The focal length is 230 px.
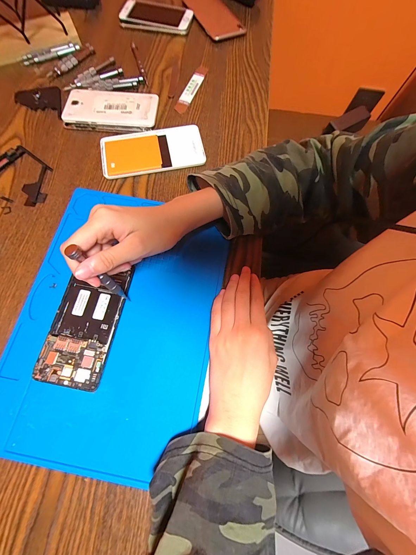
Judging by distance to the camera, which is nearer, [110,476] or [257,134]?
[110,476]

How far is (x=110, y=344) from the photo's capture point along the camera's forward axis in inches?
10.45

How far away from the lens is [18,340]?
267 millimetres

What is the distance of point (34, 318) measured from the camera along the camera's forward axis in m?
0.276

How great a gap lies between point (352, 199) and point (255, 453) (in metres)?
0.308

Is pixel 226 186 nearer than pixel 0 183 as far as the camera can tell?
Yes

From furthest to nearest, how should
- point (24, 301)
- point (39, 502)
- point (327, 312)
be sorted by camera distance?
point (327, 312) > point (24, 301) > point (39, 502)

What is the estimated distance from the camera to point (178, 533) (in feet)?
0.606

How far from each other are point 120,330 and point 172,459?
140 millimetres

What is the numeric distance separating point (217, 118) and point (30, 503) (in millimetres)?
542

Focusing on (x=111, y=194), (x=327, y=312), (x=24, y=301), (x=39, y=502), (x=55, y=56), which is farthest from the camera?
(x=55, y=56)

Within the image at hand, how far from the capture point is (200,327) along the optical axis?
11.14 inches

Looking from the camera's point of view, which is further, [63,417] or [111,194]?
[111,194]

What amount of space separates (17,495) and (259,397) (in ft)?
0.838

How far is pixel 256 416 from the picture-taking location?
21.7cm

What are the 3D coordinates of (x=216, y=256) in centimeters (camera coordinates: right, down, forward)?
(1.2, -2.8, 30.8)

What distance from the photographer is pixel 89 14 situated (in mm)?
466

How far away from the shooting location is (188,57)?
433 millimetres

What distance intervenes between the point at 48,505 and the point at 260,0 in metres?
0.900

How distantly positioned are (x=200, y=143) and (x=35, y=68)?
0.347m

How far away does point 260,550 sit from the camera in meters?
0.191

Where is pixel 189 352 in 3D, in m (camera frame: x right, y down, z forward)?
(-0.021, 0.089, 0.275)

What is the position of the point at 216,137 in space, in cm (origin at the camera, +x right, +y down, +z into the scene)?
(1.4, -22.6, 37.5)
